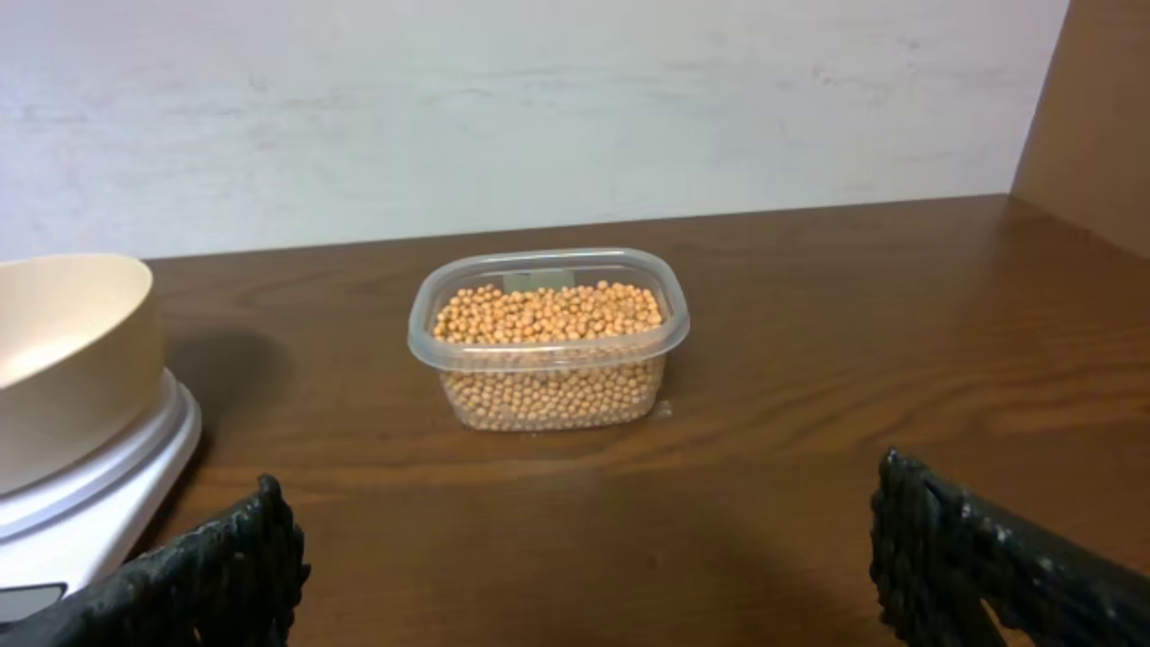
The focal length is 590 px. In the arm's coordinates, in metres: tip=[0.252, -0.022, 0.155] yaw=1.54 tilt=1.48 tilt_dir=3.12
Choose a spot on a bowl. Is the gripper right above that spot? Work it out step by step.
Bowl: pixel (90, 351)
Going straight down, the gripper lands: below the image
Error right in the image ≈ -0.225 m
Error up in the image ≈ 0.158 m
Image right, in the arm's axes = (cos(yaw), sin(yaw)) = (cos(1.54), sin(1.54)) = (0.031, 1.000)
Image up, in the arm's axes = (-sin(yaw), cos(yaw)) = (-1.000, 0.031)
Move = error right · image right + error up · image up = -0.225 · (0.031, 1.000) + 0.158 · (-1.000, 0.031) = (-0.165, -0.220) m
Target = tip + move = (0.252, -0.022) + (-0.165, -0.220) = (0.087, -0.242) m
Length of the move = √((-0.165)² + (-0.220)²) = 0.275 m
Lined up (within 0.02 m)? 0.275 ≥ 0.02, so no
